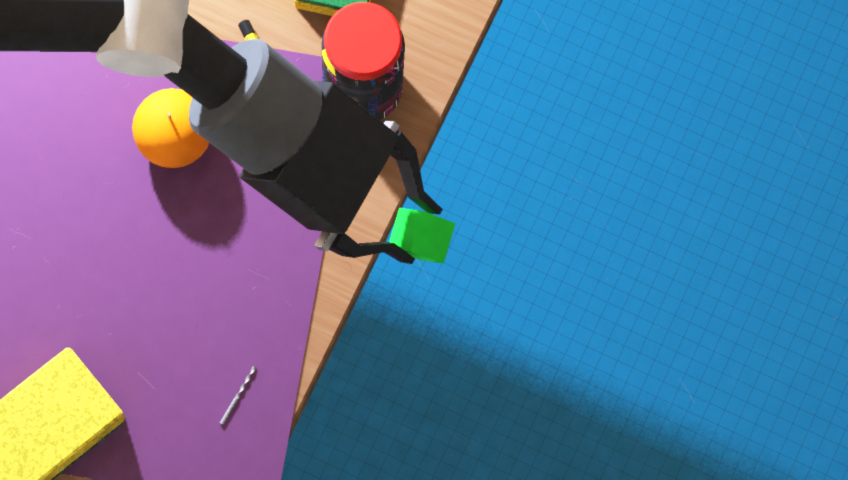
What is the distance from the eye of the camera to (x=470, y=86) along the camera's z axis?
9.546 ft

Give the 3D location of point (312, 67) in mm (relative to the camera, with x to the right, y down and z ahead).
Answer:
(-91, -140, 2087)

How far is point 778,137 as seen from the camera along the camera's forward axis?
9.530 ft

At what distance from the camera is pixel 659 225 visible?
287.6cm

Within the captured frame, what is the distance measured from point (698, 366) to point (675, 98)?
31.1 cm

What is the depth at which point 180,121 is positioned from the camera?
2.014m

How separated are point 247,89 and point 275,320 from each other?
1.525ft

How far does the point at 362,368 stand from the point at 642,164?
393 mm

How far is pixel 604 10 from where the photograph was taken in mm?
2936

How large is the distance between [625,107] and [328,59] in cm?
98.2

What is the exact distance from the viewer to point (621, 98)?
9.551 feet

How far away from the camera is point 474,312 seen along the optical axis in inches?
112.05

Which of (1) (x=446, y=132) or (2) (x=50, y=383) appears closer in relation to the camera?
(2) (x=50, y=383)

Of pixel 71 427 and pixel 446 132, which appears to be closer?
pixel 71 427

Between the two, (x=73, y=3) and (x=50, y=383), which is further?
(x=50, y=383)

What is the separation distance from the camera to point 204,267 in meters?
2.044

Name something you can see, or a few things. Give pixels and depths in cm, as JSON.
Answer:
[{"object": "jar", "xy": [365, 56], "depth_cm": 195.8}]

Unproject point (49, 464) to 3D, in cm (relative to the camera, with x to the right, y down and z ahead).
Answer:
(-28.8, 17.3, 197.1)
